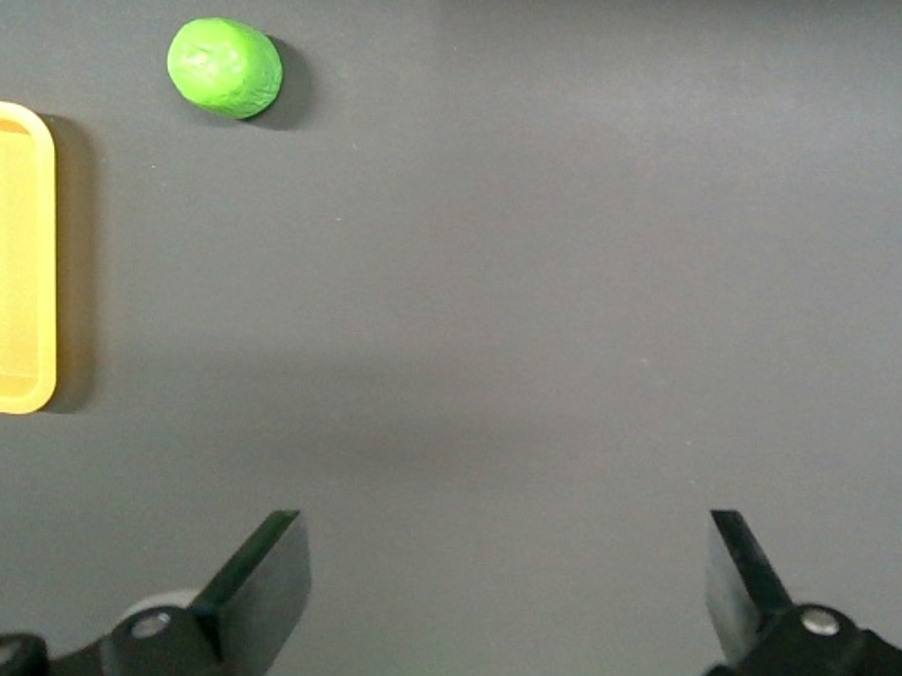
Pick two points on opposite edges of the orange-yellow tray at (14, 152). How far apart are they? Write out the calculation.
Real size ≈ 26.1 cm
Opposite edges: (14, 105), (14, 413)
Apparent size = 413 - 105 = 308 px
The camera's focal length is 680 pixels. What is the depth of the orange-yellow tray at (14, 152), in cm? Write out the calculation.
Distance = focal length * real size / apparent size = 680 * 26.1 / 308 = 57.6 cm
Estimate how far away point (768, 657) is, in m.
0.10
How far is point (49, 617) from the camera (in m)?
0.65
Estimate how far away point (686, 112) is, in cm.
55.8
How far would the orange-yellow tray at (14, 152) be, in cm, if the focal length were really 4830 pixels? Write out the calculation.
Distance = focal length * real size / apparent size = 4830 * 26.1 / 308 = 409.3 cm
